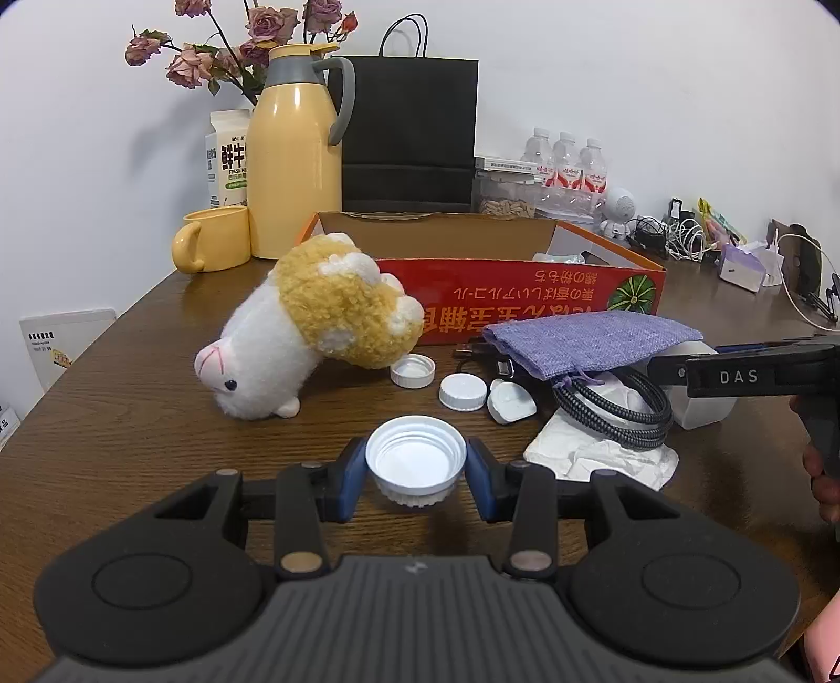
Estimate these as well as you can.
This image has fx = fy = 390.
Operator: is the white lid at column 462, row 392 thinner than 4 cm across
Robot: Yes.
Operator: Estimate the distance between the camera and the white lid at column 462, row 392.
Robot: 23.6 cm.
